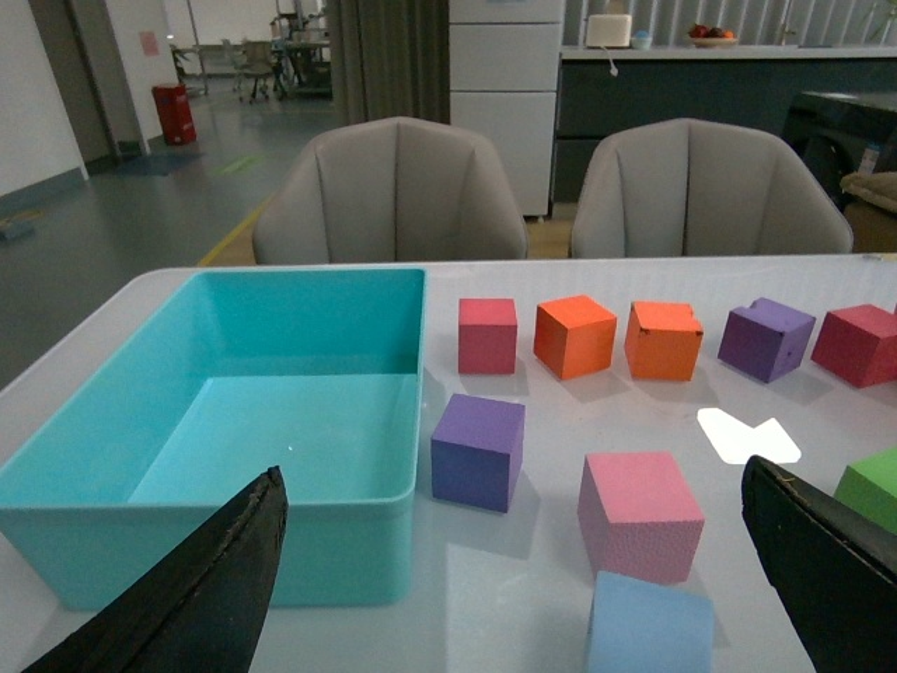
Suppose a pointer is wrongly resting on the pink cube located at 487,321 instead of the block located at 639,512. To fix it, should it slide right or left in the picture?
right
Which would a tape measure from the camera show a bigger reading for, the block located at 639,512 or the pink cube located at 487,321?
the pink cube
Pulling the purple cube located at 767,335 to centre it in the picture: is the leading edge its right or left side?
left
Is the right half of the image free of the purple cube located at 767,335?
no
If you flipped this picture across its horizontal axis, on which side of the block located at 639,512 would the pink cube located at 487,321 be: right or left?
left
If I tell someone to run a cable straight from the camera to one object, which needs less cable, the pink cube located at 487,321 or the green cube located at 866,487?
the green cube
